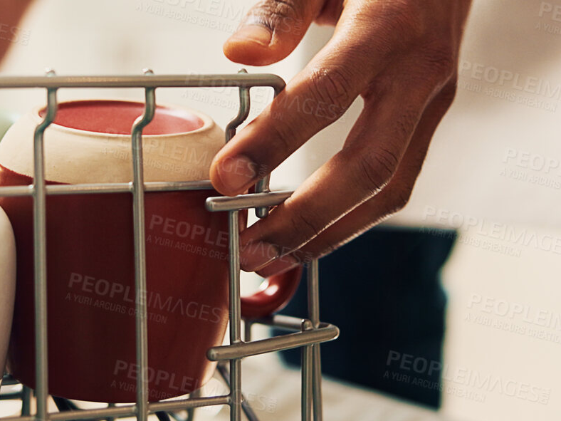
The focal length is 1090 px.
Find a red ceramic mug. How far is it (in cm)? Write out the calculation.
Location: (112, 253)
Edges: (95, 101), (150, 398)
Apparent size = sqrt((150 - 95)^2 + (398 - 101)^2) = 302 px
True size ≈ 10.5 cm
Distance = focal length * true size / apparent size = 1090 * 10.5 / 302 = 37.9 cm
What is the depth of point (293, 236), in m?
0.384
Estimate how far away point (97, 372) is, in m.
0.381
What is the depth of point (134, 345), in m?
0.378
